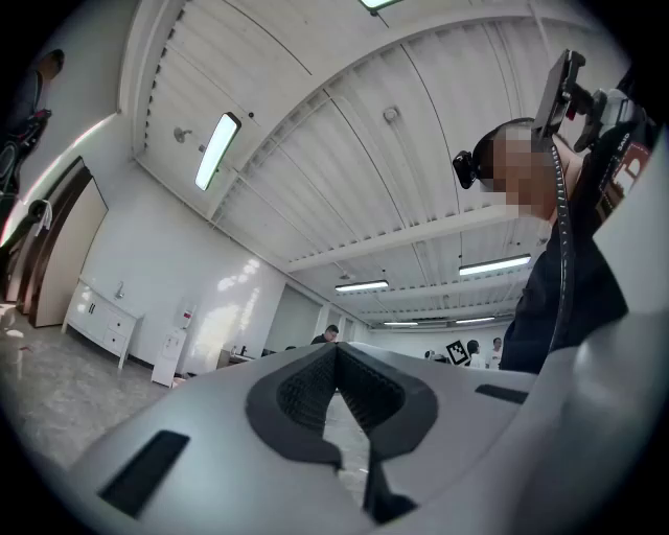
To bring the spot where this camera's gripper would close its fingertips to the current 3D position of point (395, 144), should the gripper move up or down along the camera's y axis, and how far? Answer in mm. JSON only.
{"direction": "up", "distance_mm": 1195}

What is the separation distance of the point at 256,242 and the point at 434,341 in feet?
19.47

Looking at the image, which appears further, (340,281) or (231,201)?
(340,281)

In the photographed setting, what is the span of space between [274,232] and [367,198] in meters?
1.79

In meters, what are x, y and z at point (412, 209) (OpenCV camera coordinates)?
(0.961, -0.704, 1.776)

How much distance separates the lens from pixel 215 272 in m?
2.54

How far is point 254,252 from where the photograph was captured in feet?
10.17

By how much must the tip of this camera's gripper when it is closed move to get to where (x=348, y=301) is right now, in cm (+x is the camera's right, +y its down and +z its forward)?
(43.9, 107.8, 485.4)

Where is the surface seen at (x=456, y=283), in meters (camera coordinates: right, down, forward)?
(2.651, 0.382, 2.936)

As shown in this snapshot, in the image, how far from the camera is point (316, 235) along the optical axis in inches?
102.55

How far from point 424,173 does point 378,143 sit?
57.0 centimetres

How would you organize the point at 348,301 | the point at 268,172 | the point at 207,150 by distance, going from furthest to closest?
the point at 348,301, the point at 268,172, the point at 207,150

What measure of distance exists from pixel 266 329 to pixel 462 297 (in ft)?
15.72

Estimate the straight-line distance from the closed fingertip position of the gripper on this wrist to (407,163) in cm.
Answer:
178.4

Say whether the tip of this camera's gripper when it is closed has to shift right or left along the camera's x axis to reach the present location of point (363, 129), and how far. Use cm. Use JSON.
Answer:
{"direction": "right", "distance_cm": 25.1}

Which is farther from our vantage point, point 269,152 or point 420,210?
point 420,210

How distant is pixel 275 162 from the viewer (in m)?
1.59

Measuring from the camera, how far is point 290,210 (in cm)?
222.1

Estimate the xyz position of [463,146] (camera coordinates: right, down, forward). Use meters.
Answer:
(1.195, -1.110, 1.003)

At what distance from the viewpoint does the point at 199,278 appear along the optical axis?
2.28 meters

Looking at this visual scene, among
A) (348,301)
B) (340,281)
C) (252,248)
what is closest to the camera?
(252,248)

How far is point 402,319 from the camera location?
504.3cm

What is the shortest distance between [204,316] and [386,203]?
11.052 ft

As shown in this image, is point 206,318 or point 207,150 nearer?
point 207,150

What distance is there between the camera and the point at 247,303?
2924 millimetres

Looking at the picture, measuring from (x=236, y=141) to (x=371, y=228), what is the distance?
2075mm

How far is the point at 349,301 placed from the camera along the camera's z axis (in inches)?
195.17
